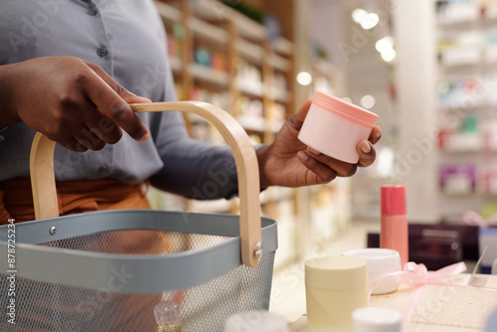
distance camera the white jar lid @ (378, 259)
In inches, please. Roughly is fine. 31 in.
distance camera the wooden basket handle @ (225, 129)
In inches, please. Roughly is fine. 26 in.
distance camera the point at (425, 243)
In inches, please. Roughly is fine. 42 in.
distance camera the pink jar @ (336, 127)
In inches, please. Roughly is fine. 28 in.
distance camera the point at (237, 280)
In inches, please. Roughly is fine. 26 in.
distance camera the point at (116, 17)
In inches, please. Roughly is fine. 37 in.
